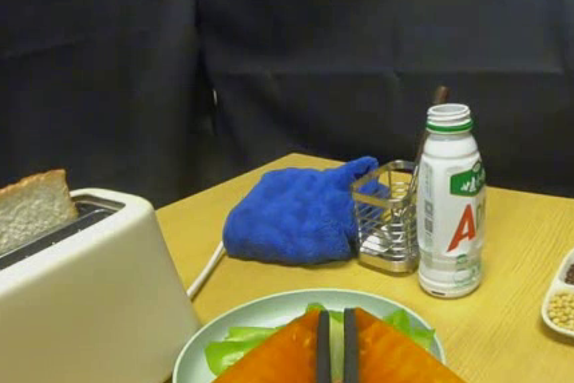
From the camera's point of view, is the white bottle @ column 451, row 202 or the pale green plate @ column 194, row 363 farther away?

the white bottle

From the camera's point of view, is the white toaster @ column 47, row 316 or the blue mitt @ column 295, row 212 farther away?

the blue mitt

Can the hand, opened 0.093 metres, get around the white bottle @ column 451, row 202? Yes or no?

yes

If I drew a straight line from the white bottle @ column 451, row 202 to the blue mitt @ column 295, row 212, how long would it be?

205 millimetres

